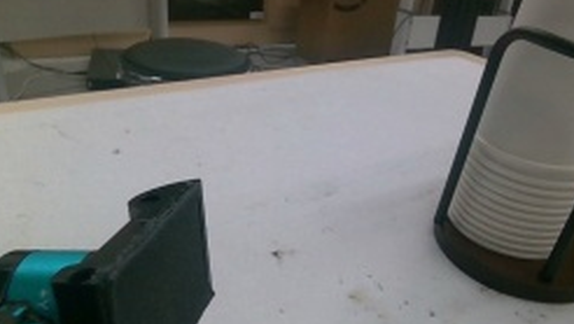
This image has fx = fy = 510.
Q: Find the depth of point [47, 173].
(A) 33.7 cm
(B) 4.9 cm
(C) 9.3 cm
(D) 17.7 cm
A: A
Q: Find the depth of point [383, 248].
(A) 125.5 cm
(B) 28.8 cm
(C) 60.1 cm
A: B
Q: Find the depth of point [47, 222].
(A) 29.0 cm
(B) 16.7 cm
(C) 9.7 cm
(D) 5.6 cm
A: A
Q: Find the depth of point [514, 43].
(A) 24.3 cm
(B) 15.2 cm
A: A
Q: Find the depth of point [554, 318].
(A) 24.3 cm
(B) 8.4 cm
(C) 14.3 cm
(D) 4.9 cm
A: A
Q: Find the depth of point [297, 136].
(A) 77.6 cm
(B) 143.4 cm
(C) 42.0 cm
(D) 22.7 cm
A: C
